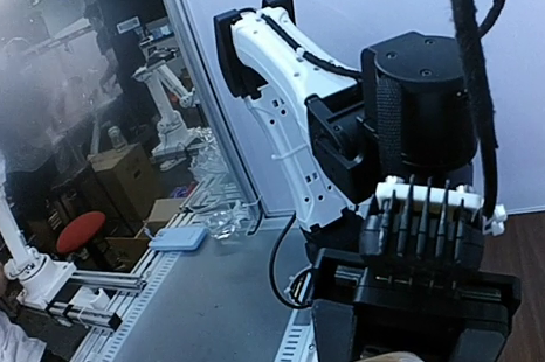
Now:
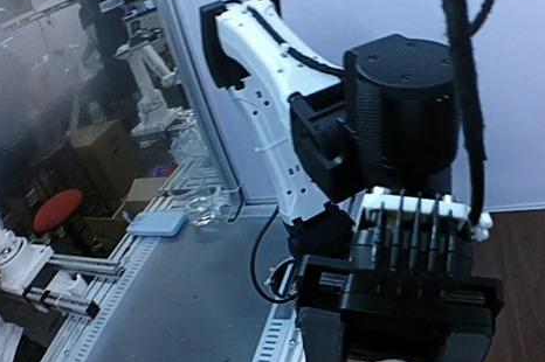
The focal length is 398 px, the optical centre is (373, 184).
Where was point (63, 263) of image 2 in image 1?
[86, 278]
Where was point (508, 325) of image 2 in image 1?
[526, 323]
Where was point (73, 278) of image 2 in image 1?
[95, 293]
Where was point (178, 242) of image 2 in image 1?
[199, 255]
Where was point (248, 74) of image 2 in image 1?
[264, 81]
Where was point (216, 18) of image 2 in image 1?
[231, 26]
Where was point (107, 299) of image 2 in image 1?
[129, 312]
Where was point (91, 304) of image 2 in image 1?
[114, 316]
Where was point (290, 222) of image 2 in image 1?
[308, 228]
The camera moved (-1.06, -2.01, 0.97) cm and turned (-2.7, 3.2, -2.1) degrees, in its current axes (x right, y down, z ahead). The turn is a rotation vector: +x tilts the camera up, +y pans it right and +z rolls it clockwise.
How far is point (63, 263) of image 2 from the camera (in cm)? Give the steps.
Same point in image 1: (86, 278)
Lens distortion: too large to triangulate
Estimated depth ~ 71.9 cm
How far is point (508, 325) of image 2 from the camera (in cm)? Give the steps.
Same point in image 1: (526, 323)
Lens distortion: too large to triangulate
Estimated depth ~ 49.6 cm
